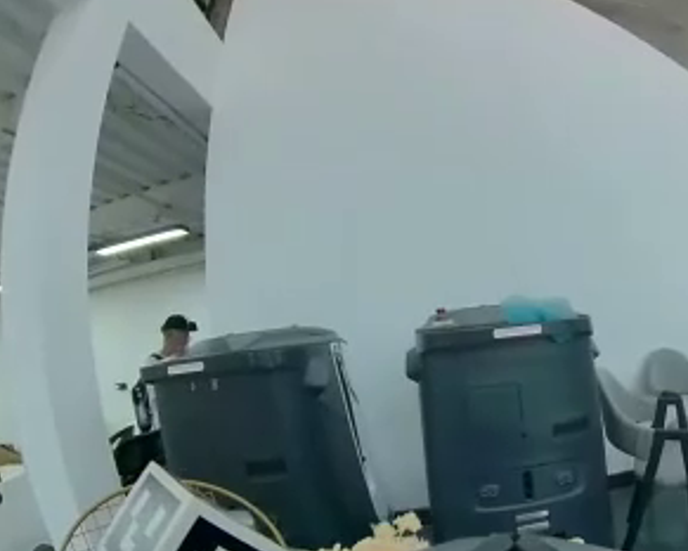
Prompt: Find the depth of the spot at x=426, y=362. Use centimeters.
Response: 97.6cm

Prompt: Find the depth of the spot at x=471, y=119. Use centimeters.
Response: 171.5cm

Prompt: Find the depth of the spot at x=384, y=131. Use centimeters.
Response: 180.5cm

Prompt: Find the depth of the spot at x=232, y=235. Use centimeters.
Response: 192.7cm

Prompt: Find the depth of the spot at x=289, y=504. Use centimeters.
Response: 95.4cm

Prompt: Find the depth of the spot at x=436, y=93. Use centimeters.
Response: 177.8cm

